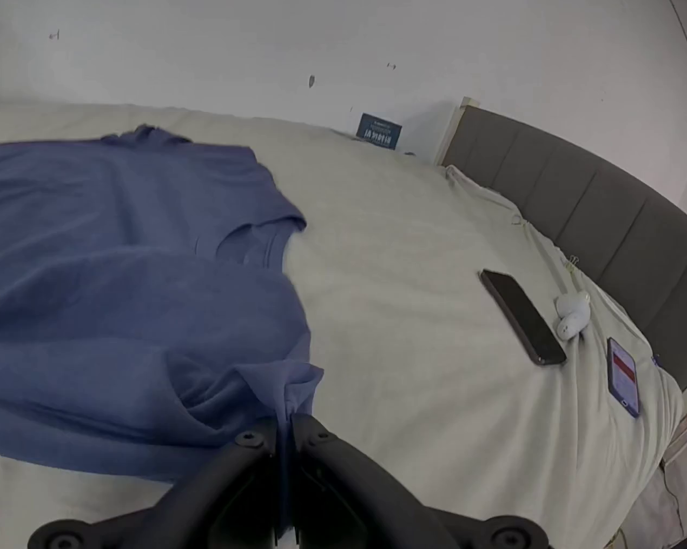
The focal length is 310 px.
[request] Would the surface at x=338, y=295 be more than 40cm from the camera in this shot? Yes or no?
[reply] No.
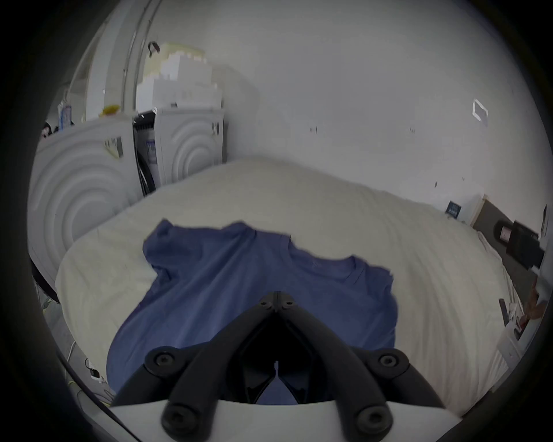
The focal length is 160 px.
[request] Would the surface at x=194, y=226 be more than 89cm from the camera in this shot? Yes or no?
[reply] No.
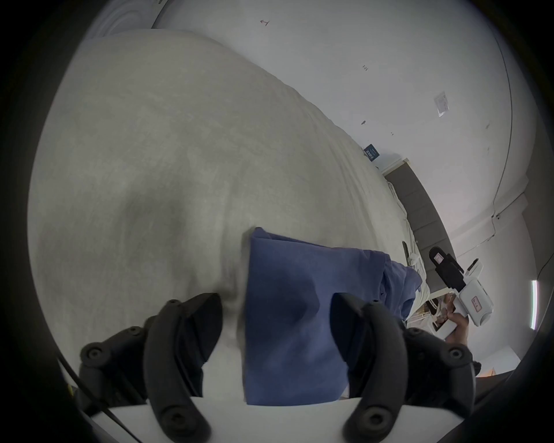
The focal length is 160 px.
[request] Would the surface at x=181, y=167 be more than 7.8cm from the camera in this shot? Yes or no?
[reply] Yes.
